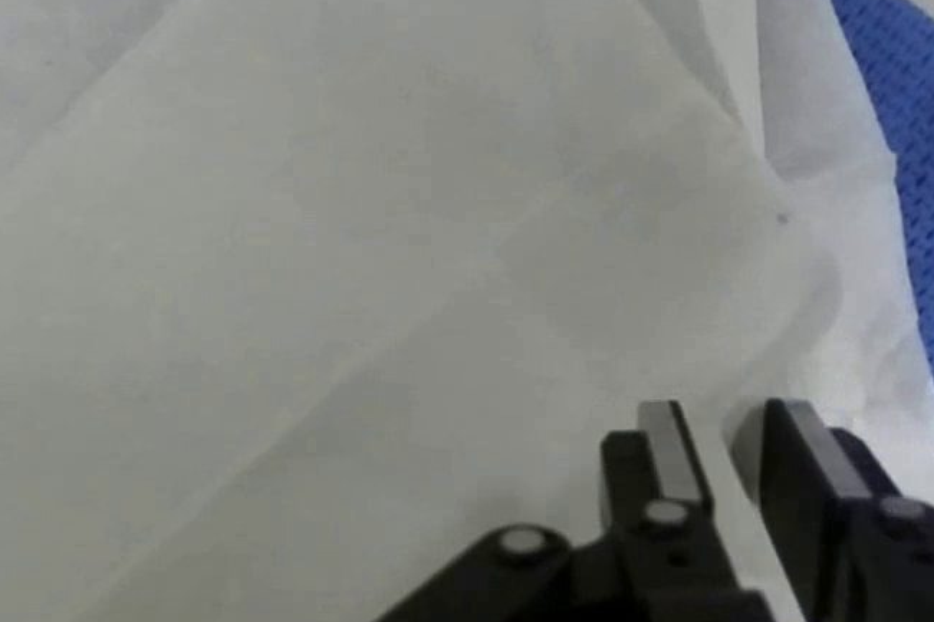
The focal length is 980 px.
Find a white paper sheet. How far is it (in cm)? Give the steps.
Location: (644, 275)
Edges: (86, 95), (441, 547)
Apparent size = √((441 − 86)² + (547 − 95)²) = 575 px
Real size ≈ 11.3 cm
Depth = focal length × real size ÷ apparent size = 980 × 11.3 ÷ 575 = 19.3 cm
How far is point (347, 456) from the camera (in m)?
0.201
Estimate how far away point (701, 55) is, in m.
0.180
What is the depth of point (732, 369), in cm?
18.8
